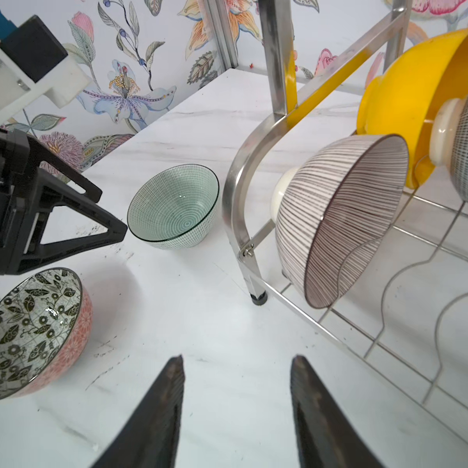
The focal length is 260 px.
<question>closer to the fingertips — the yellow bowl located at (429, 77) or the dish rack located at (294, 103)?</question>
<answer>The dish rack</answer>
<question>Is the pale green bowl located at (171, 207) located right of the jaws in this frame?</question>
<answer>No</answer>
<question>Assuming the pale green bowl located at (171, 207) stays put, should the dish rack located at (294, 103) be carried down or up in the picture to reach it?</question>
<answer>Down</answer>
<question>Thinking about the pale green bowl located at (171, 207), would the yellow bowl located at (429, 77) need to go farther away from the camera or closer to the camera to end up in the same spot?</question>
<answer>Farther</answer>
